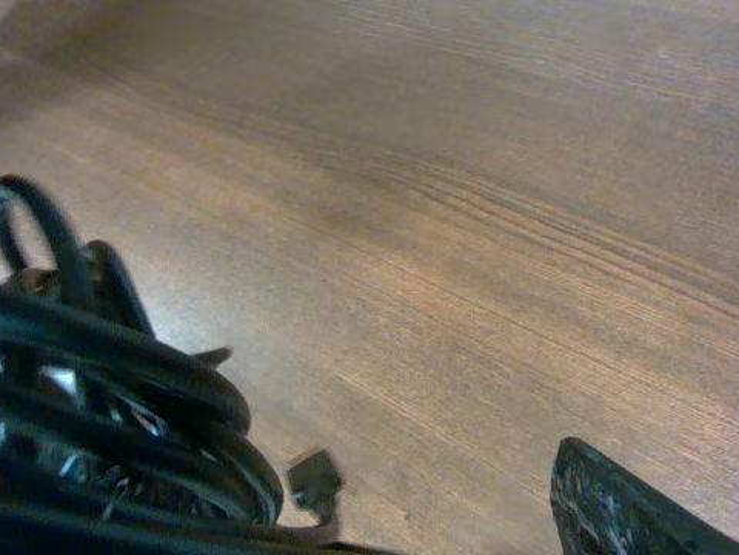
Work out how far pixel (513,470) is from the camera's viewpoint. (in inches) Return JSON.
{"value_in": 13.8}

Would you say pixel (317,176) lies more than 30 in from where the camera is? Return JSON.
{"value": false}

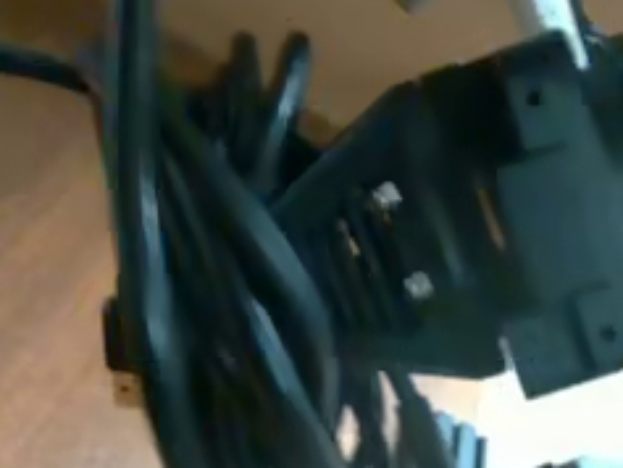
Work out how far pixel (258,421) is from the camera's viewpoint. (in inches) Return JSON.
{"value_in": 5.3}

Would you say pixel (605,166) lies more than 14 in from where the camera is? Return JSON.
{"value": false}

